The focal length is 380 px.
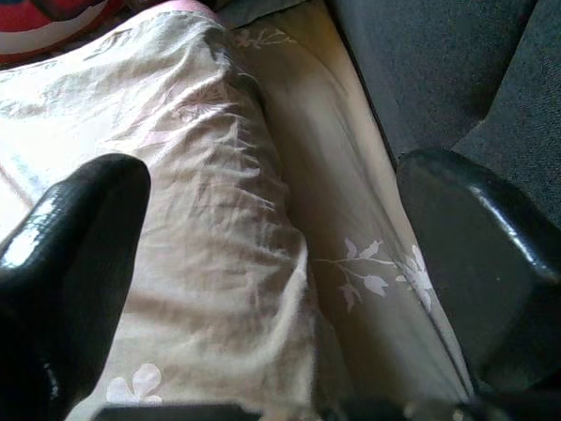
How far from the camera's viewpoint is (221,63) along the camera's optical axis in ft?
1.282

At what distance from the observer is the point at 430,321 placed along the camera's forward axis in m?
0.342

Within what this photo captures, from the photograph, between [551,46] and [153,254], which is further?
[153,254]

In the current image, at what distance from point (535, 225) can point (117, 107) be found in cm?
39.8

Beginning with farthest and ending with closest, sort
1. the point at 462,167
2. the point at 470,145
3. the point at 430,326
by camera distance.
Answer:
the point at 430,326, the point at 470,145, the point at 462,167

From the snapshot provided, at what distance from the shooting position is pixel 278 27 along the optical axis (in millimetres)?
612

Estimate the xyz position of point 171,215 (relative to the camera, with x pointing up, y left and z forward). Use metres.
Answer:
(-0.004, 0.082, 0.283)

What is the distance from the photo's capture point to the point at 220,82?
14.60 inches

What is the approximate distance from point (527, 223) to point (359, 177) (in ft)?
1.277

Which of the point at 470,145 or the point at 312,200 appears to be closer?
the point at 470,145

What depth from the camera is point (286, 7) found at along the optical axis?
0.642m

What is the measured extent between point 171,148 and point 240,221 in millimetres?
97

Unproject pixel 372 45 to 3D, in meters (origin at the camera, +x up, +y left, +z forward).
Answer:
(0.174, -0.097, 0.398)

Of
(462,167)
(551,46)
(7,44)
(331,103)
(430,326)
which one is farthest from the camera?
(7,44)

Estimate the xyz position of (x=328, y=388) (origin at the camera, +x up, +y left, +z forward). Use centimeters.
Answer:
(-10.5, -2.8, 22.3)

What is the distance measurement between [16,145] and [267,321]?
0.339 metres

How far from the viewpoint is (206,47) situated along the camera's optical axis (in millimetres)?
401

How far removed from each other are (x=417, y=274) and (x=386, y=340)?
0.238 ft

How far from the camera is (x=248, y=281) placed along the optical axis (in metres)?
0.249

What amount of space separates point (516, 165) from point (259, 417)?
20.1 centimetres

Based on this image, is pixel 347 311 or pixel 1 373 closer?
pixel 1 373

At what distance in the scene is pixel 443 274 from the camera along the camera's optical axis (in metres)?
0.085

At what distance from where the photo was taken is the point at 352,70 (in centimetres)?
53.7
